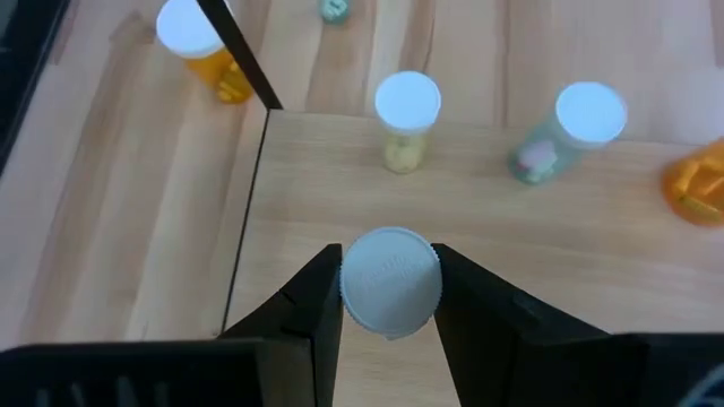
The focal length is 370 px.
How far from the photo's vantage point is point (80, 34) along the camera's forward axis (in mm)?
300

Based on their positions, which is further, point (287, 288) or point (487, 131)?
point (487, 131)

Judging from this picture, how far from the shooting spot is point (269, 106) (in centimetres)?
21.5

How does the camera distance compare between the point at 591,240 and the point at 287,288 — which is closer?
the point at 287,288

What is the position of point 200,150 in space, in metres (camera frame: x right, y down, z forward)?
(-0.114, -0.036, 0.265)

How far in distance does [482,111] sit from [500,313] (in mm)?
218

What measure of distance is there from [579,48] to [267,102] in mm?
226

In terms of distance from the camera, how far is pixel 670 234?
0.185 meters

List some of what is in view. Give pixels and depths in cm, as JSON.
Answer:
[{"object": "orange bottle", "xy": [199, 45], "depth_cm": 21.4}]

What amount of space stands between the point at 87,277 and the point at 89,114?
124 mm

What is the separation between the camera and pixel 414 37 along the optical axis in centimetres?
27.8

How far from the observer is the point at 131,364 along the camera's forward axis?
0.110 feet

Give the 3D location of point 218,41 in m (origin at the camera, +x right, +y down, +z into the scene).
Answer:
(-0.083, -0.094, 0.217)

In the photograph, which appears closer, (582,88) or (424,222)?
(582,88)

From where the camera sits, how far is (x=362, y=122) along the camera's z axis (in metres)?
0.212

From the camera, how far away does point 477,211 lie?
0.195 metres

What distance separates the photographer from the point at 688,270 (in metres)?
0.180

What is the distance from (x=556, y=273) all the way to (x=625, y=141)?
0.083 meters
